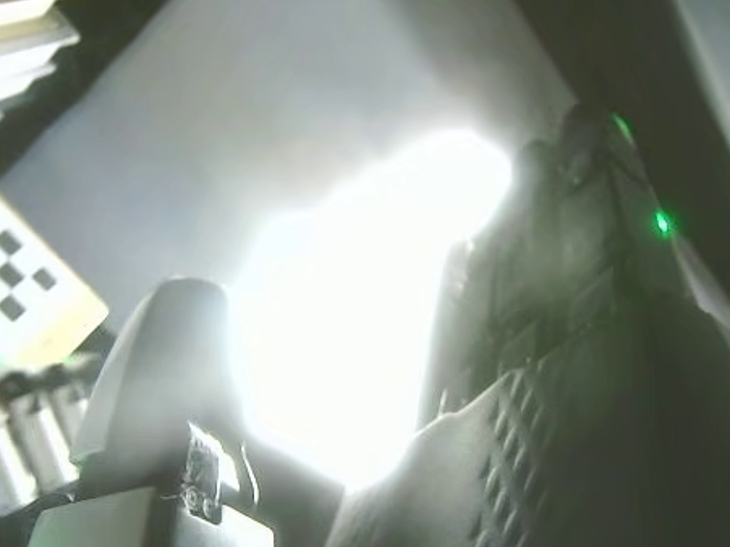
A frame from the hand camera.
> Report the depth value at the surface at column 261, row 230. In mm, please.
About 481 mm
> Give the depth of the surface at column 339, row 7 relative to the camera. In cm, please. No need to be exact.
About 37 cm
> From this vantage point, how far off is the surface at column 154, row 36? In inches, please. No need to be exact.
About 17 in
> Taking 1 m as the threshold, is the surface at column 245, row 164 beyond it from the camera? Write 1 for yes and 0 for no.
0
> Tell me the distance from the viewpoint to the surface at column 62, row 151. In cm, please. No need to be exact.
About 52 cm
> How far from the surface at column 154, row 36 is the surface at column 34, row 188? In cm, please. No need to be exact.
About 22 cm
